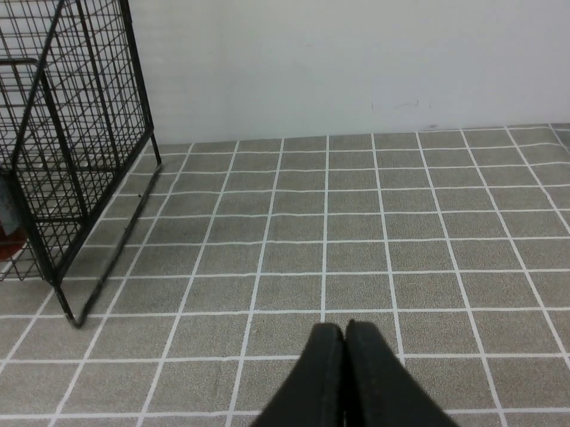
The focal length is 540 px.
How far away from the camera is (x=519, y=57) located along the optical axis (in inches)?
21.12

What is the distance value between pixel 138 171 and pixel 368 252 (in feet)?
0.857

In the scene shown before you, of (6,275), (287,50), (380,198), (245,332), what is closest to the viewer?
(245,332)

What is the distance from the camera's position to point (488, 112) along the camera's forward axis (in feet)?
1.877

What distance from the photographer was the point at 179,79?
22.03 inches

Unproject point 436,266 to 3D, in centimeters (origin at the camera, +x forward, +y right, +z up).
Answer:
(38.9, 11.1, -3.9)

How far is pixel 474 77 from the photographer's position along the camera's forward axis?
0.550 meters

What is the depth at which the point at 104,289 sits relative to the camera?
399mm

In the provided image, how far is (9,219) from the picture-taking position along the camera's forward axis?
1.196ft

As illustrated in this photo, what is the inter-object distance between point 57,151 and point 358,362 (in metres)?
0.553

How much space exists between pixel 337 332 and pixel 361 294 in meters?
0.268

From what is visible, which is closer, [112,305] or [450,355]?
[450,355]

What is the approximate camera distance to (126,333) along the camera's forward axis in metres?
0.359

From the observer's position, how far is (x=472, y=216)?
44.0 cm

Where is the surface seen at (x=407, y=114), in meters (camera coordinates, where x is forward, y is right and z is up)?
(0.575, 0.132, 0.108)

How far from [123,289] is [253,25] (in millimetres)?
282

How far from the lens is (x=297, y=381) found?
0.089 metres

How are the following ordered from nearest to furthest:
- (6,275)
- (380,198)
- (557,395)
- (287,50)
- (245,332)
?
1. (557,395)
2. (245,332)
3. (6,275)
4. (380,198)
5. (287,50)

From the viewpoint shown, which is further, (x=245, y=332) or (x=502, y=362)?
(x=245, y=332)

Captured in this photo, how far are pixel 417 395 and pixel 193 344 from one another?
27.9 cm

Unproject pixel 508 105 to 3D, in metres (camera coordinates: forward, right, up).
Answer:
(0.567, 0.240, 0.116)

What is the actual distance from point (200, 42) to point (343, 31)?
0.140m

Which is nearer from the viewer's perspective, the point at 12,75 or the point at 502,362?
the point at 502,362
